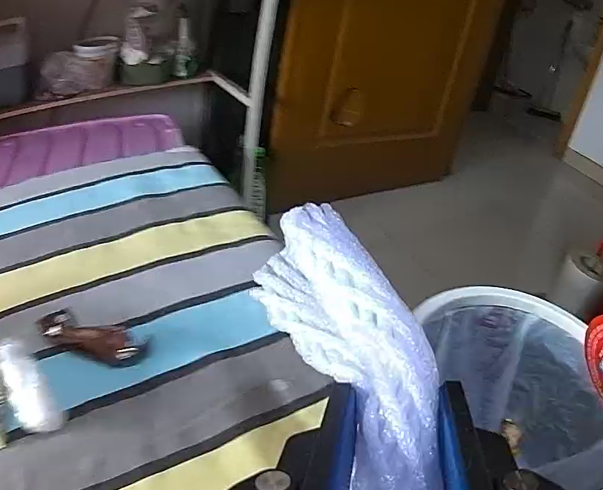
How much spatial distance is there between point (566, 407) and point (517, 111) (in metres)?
3.141

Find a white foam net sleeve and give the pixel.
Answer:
(357, 332)

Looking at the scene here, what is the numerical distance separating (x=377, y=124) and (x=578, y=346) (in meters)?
1.104

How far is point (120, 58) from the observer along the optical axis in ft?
3.440

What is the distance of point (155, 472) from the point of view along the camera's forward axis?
0.201m

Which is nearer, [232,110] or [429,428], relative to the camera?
[429,428]

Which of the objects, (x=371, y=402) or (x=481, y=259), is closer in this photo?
(x=371, y=402)

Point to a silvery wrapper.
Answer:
[9, 387]

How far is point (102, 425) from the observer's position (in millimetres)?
218

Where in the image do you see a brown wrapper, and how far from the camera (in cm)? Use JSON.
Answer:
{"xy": [97, 340], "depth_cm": 24.7}

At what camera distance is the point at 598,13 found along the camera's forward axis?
8.786ft

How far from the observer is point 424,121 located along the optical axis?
1473mm

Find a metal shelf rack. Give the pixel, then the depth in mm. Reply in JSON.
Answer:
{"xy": [262, 69], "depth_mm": 956}

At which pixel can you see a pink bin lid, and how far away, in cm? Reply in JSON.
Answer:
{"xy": [72, 149], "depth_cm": 89.6}

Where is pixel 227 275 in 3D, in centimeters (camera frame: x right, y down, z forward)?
(-5.5, 2.2, 33.3)

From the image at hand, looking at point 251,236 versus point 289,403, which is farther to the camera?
point 251,236

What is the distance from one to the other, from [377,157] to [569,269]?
2.461 feet

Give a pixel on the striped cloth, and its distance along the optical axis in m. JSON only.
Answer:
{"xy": [35, 472], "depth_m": 0.187}

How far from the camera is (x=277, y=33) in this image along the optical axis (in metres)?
1.086

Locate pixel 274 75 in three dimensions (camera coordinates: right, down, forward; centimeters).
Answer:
(-8.5, -45.0, 114.3)

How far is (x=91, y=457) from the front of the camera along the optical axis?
0.201 m

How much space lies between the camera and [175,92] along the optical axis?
1256 millimetres

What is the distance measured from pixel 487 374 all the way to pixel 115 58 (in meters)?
1.111
